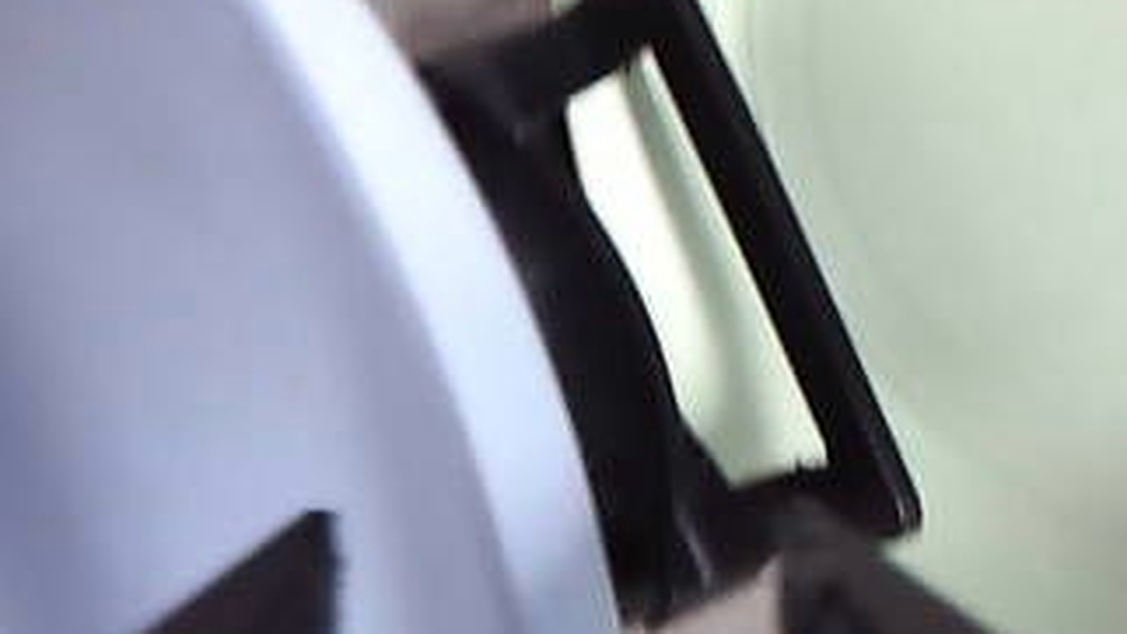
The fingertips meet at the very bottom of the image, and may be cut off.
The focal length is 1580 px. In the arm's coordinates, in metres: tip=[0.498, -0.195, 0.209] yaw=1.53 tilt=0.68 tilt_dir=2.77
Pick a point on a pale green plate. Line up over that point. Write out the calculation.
Pale green plate: pixel (1093, 64)
Spot straight below the gripper: (550, 622)
Error right in the picture ≈ 0.105 m
Error up in the picture ≈ 0.086 m
Picture right, in the arm's axes = (cos(yaw), sin(yaw)) = (cos(1.53), sin(1.53)) = (0.041, 0.999)
Picture up, in the arm's axes = (-sin(yaw), cos(yaw)) = (-0.999, 0.041)
Move = error right × picture right + error up × picture up = 0.105 × (0.041, 0.999) + 0.086 × (-0.999, 0.041) = (-0.082, 0.108) m
Target = tip + move = (0.498, -0.195) + (-0.082, 0.108) = (0.416, -0.087) m
Distance to move = √((-0.082)² + 0.108²) = 0.136 m
Lined up before the move (within 0.02 m)? 0.136 ≥ 0.02, so no
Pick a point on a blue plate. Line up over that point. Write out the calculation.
Blue plate: pixel (82, 345)
Spot straight below the gripper: (550, 622)
Error right in the picture ≈ -0.042 m
Error up in the picture ≈ 0.039 m
Picture right, in the arm's axes = (cos(yaw), sin(yaw)) = (cos(1.53), sin(1.53)) = (0.041, 0.999)
Picture up, in the arm's axes = (-sin(yaw), cos(yaw)) = (-0.999, 0.041)
Move = error right × picture right + error up × picture up = -0.042 × (0.041, 0.999) + 0.039 × (-0.999, 0.041) = (-0.041, -0.040) m
Target = tip + move = (0.498, -0.195) + (-0.041, -0.040) = (0.457, -0.235) m
Distance to move = √((-0.041)² + (-0.040)²) = 0.057 m
Lined up before the move (within 0.02 m)? 0.057 ≥ 0.02, so no
